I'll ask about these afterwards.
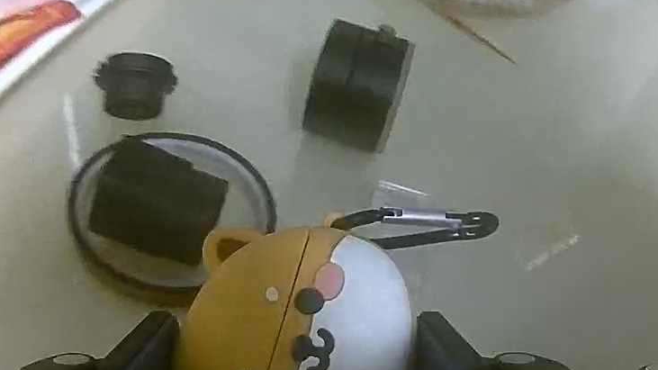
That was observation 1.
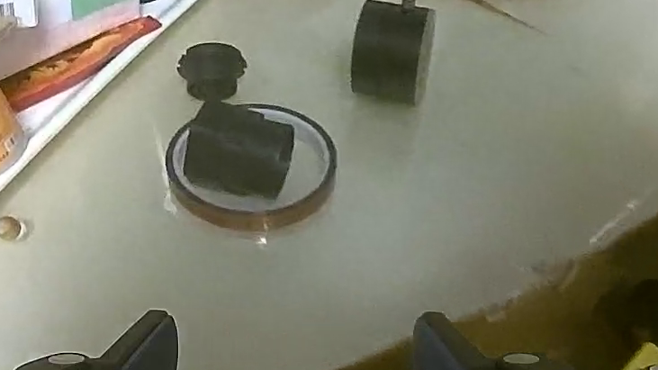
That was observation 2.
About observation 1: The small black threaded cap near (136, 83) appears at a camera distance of 29.9 centimetres.
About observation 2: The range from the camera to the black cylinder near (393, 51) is 36.1 centimetres.
